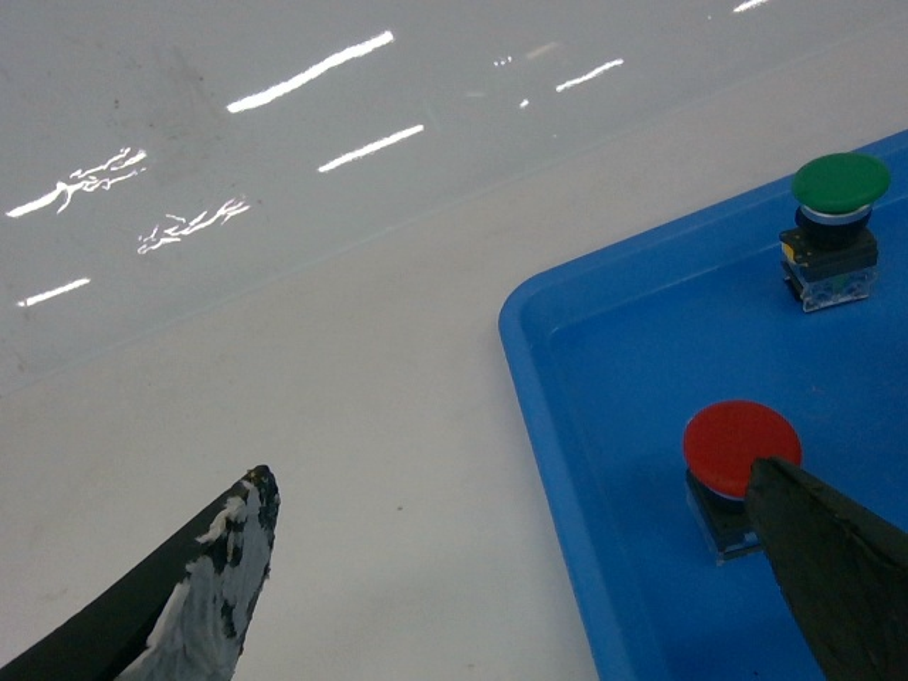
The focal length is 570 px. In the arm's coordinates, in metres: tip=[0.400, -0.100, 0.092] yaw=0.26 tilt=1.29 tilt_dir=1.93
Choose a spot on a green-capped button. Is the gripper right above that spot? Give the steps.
Green-capped button: at (843, 186)
Spot straight below the gripper: below the picture
Gap right in the picture ~ 0.135 m
Gap up in the picture ~ 0.173 m
Picture right, in the arm's axes = (cos(yaw), sin(yaw)) = (cos(0.26), sin(0.26)) = (0.966, 0.257)
Picture up, in the arm's axes = (-sin(yaw), cos(yaw)) = (-0.257, 0.966)
Move = gap right * picture right + gap up * picture up = 0.135 * (0.966, 0.257) + 0.173 * (-0.257, 0.966) = (0.086, 0.202) m
Target = tip + move = (0.400, -0.100) + (0.086, 0.202) = (0.486, 0.102) m
Distance to move = sqrt(0.086**2 + 0.202**2) = 0.220 m
Lined up (within 0.02 m)? 0.220 >= 0.02, so no
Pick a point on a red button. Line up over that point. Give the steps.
Red button: at (742, 449)
Spot straight below the gripper: below the picture
Gap right in the picture ~ 0.054 m
Gap up in the picture ~ 0.056 m
Picture right, in the arm's axes = (cos(yaw), sin(yaw)) = (cos(0.26), sin(0.26)) = (0.966, 0.257)
Picture up, in the arm's axes = (-sin(yaw), cos(yaw)) = (-0.257, 0.966)
Move = gap right * picture right + gap up * picture up = 0.054 * (0.966, 0.257) + 0.056 * (-0.257, 0.966) = (0.038, 0.068) m
Target = tip + move = (0.400, -0.100) + (0.038, 0.068) = (0.438, -0.032) m
Distance to move = sqrt(0.038**2 + 0.068**2) = 0.078 m
Already lined up (within 0.02 m)? 0.078 >= 0.02, so no
